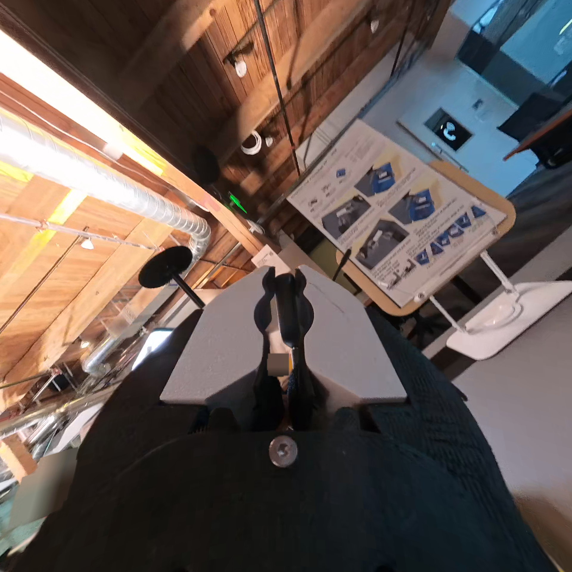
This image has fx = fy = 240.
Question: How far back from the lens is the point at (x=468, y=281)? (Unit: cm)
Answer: That's 265.5 cm.

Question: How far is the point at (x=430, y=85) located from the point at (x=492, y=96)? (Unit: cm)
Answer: That's roughly 108.7 cm.

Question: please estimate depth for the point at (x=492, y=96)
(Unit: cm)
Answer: 428.2 cm or so.

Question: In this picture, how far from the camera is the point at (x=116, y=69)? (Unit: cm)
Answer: Depth: 194.7 cm.

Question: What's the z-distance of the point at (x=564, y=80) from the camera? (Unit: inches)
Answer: Its depth is about 140.1 in.

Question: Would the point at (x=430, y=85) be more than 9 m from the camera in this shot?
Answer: no

